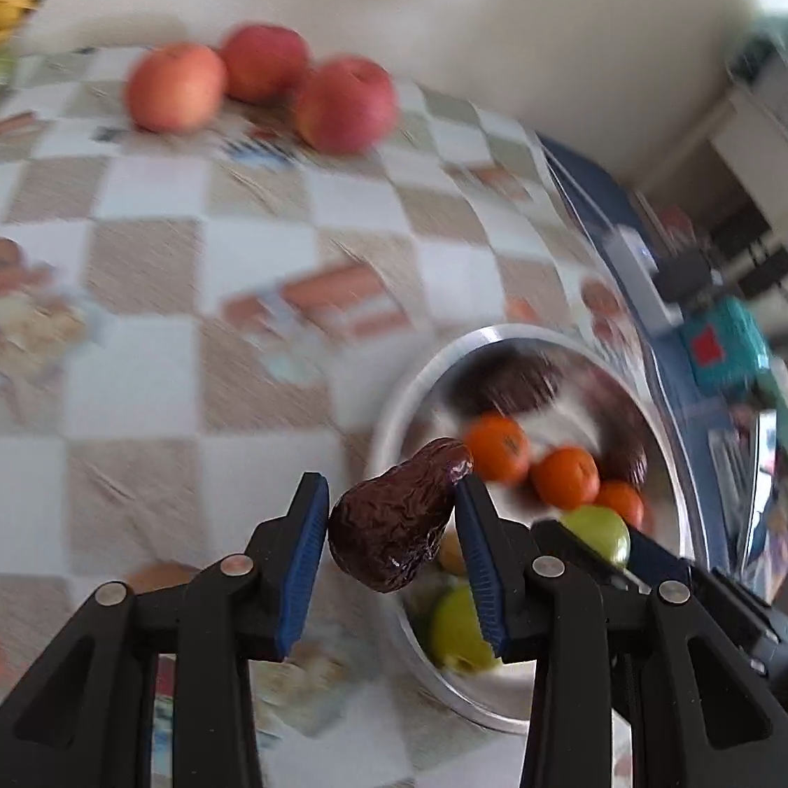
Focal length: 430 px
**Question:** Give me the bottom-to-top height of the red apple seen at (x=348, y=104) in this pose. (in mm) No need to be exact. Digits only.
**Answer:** 54

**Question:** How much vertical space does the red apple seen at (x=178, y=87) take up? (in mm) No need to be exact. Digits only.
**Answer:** 50

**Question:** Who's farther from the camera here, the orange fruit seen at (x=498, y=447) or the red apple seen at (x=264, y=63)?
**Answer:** red apple

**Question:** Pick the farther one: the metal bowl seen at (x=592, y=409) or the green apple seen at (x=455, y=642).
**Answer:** metal bowl

